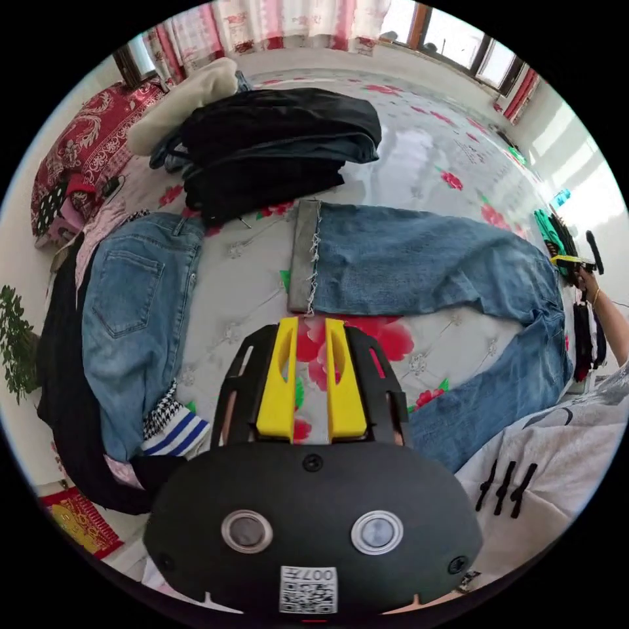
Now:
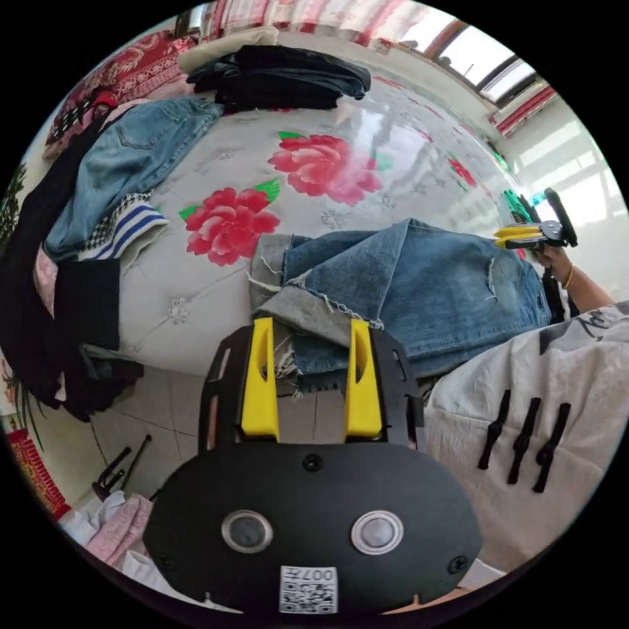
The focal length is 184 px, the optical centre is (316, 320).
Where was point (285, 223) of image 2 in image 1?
[316, 427]
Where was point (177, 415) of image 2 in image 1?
hidden
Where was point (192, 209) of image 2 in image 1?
hidden
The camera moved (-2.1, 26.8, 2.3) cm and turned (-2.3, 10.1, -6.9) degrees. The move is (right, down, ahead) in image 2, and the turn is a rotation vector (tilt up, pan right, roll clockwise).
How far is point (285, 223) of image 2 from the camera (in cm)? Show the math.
Match in image 1: (316, 427)
Lens distortion: too large to triangulate
Estimated depth ≈ 21.9 cm
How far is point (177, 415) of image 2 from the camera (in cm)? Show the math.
Match in image 1: hidden, so can't triangulate
Estimated depth ≈ 80.9 cm
